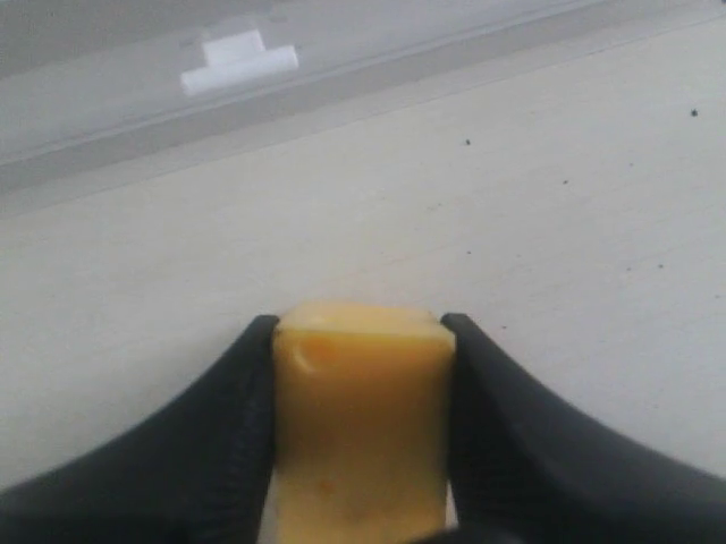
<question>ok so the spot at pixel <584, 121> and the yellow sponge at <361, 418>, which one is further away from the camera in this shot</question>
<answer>The spot at pixel <584, 121> is farther.</answer>
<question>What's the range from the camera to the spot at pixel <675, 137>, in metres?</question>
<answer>Its depth is about 0.169 metres.</answer>
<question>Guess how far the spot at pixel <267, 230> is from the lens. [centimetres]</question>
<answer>I'd say 16.5 centimetres.</answer>
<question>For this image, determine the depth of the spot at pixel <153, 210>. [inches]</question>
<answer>6.7 inches or so.</answer>
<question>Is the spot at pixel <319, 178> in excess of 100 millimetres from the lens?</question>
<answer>yes</answer>
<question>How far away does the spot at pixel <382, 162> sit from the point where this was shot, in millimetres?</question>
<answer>About 172 millimetres.</answer>
